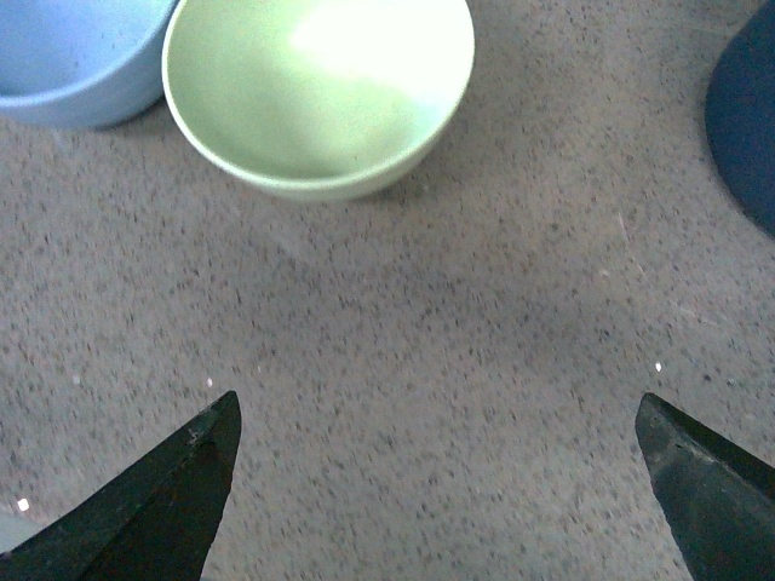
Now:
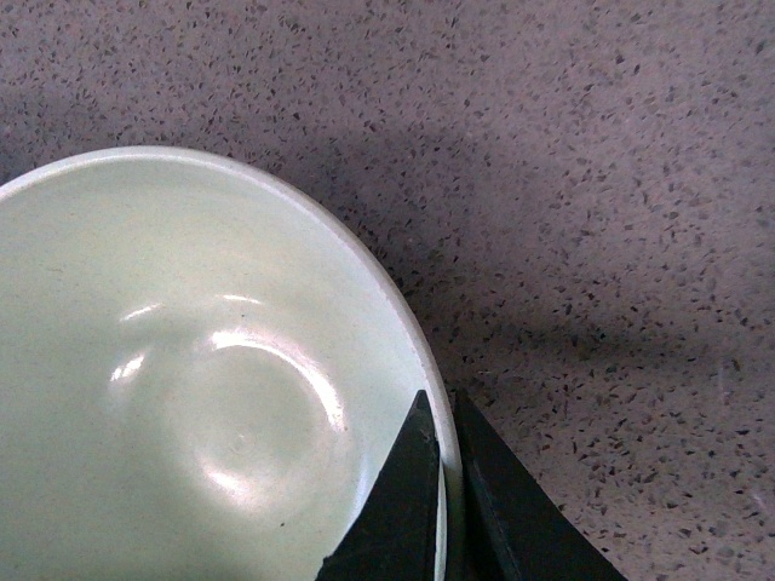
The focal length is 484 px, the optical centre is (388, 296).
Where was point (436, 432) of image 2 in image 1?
on the gripper
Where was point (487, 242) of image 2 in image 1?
[487, 29]
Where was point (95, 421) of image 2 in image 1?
[267, 83]
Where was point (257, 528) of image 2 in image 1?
[350, 148]
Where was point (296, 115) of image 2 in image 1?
out of view
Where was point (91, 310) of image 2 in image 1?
[280, 19]
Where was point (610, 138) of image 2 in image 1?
out of view
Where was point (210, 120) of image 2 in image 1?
out of view
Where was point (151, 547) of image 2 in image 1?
[291, 149]
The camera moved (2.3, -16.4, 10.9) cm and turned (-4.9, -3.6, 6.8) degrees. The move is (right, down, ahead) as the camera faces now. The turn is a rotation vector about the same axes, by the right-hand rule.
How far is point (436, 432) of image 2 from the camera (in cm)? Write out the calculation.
Same point in image 1: it moves with the camera, so can't triangulate
Estimated depth ~ 8.4 cm
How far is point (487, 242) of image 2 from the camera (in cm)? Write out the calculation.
Same point in image 1: (487, 29)
Lens distortion: small
Without the rotation = (487, 29) rotated by (4.9, 3.6, -6.8) degrees = (488, -45)
Parallax in y = -45 - 242 = -287 px
Pixels from centre = -45 - 296 = -341 px
Depth = (focal length * move down - pixels from centre * move ahead) / parallax = (484 * (-16.4) - (-341) * 10.9) / (-287) = (-7937.6 - (-3716.9)) / (-287) = -4220.7 / (-287) = 14.7 cm
